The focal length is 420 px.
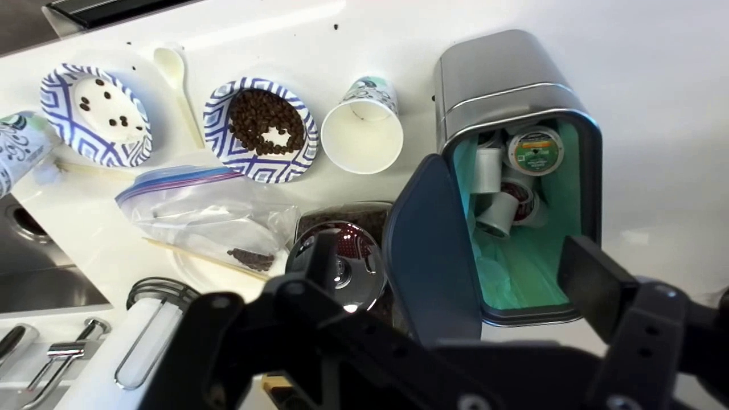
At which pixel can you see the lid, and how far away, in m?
(429, 250), 0.311 m

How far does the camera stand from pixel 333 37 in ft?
1.617

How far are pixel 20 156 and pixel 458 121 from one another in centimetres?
56.6

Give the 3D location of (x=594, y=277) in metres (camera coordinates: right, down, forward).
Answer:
(0.073, 0.023, 0.135)

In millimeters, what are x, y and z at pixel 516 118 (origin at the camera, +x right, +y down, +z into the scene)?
(108, -64, 303)

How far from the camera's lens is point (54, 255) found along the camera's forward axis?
108.2 cm

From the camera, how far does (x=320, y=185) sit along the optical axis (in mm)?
623

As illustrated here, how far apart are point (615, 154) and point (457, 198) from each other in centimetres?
31.6

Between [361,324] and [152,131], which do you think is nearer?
[361,324]

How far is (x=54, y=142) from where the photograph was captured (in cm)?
60.7

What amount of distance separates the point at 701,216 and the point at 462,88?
1.475 feet

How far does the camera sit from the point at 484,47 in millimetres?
443

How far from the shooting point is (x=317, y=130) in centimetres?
56.5

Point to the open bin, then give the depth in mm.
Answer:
(500, 74), 371 mm

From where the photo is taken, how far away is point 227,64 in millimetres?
527

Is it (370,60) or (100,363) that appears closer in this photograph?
(370,60)

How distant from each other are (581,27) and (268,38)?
1.166 ft

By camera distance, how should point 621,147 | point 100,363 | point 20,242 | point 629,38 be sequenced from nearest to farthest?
point 629,38 < point 621,147 < point 100,363 < point 20,242

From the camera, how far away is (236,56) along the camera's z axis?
518mm
